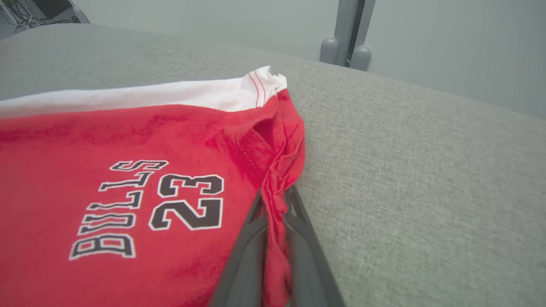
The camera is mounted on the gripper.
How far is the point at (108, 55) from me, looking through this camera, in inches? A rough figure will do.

9 in

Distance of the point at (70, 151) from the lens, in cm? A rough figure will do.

12 cm

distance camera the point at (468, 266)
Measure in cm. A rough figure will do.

9 cm

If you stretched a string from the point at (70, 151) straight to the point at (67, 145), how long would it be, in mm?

6 mm

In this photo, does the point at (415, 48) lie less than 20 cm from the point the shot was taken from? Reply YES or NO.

NO

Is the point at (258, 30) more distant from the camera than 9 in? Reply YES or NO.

YES

